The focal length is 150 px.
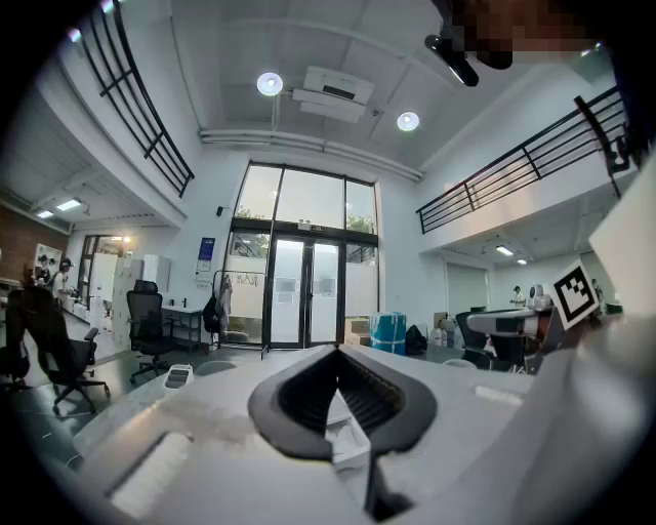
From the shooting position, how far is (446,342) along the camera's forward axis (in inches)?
111.18

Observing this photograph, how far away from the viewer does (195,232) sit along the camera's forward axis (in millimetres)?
2256

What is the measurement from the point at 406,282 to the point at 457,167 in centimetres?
281.5

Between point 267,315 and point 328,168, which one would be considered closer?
point 267,315

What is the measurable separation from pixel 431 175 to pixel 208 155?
208.67 inches

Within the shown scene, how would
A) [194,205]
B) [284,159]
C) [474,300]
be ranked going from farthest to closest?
1. [474,300]
2. [284,159]
3. [194,205]

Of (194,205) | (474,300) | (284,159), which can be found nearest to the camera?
(194,205)

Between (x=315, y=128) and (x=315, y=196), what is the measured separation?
1.786 meters

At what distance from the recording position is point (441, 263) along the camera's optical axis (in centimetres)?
355.9

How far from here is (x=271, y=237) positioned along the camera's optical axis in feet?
9.349

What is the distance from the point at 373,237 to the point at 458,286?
9.596 ft

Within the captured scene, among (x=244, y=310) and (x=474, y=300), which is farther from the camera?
(x=474, y=300)

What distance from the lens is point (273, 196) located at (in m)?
3.042

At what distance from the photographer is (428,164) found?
3168 millimetres

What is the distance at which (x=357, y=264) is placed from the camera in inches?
129.21

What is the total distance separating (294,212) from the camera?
10.178 feet

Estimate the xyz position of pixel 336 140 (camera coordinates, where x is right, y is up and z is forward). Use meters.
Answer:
(0.117, 3.020, 3.100)

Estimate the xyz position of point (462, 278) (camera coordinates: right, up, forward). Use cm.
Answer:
(384.6, -34.8, 373.0)

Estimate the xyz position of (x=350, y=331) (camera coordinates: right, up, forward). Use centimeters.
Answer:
(33.1, -118.6, 266.7)

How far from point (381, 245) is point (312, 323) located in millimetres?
2188

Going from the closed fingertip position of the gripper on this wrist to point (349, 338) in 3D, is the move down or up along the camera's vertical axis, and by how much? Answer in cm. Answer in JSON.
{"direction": "down", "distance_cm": 128.0}

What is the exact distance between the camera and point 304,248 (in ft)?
10.038

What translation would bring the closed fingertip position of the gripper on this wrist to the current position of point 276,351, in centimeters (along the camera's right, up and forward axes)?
(-102.1, -149.4, 241.1)

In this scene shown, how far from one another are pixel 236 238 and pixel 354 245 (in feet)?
8.046

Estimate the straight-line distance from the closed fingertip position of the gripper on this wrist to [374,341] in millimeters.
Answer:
2414

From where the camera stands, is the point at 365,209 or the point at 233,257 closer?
the point at 233,257

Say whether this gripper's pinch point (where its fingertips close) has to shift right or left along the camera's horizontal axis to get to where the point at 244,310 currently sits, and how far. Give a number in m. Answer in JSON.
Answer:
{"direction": "left", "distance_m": 1.597}
